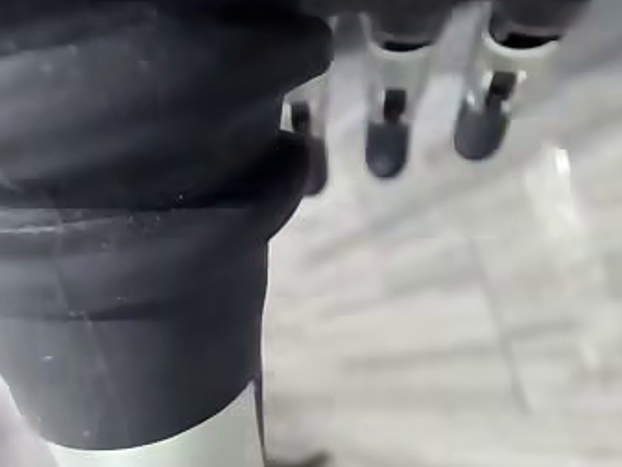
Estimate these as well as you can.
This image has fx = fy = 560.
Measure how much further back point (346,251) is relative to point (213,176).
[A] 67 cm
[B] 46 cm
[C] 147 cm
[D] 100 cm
[D] 100 cm
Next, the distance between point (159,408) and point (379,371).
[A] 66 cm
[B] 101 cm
[B] 101 cm
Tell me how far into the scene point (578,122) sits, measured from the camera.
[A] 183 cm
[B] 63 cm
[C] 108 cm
[B] 63 cm
